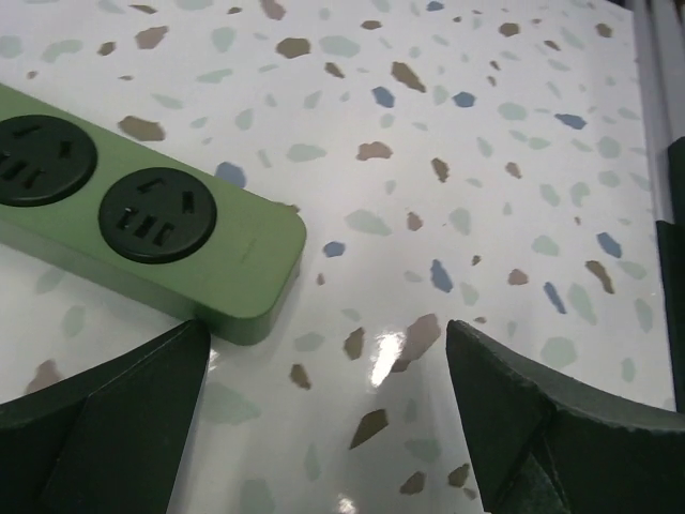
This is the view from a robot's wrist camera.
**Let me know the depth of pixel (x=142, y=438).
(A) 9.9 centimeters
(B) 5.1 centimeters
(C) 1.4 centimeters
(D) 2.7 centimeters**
A

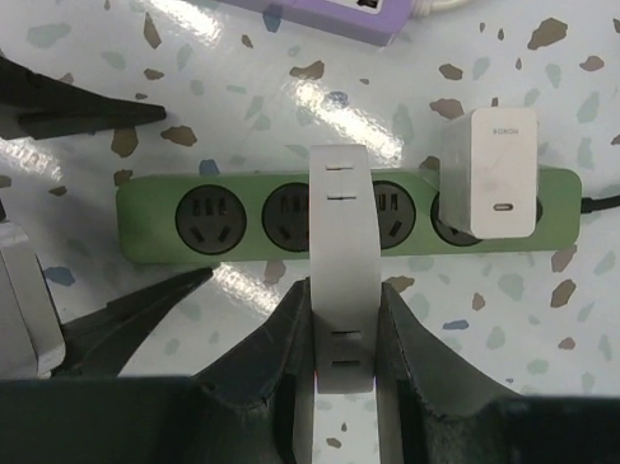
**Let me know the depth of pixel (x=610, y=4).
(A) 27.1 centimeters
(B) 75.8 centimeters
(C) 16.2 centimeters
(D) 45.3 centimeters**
A

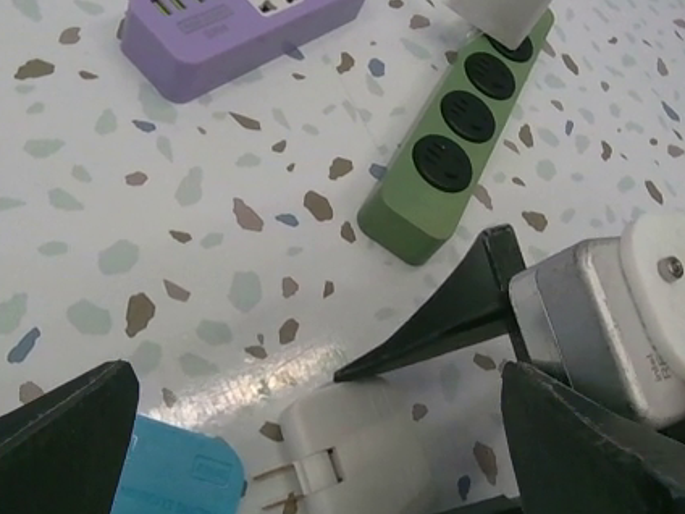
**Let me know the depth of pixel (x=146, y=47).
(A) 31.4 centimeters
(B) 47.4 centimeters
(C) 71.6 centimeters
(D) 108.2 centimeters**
A

